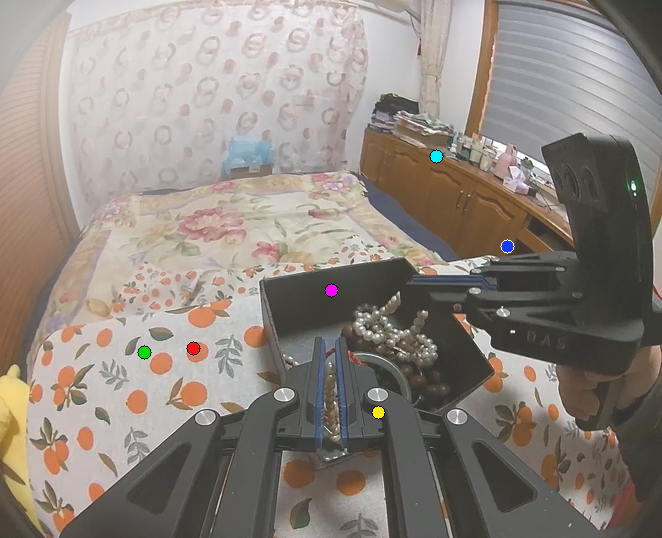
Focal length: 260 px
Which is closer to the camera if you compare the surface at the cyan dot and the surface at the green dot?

The surface at the green dot.

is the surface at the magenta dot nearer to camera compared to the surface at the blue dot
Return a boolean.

True

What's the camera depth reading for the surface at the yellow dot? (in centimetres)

7.4 cm.

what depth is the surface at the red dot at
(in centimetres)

18.5 cm.

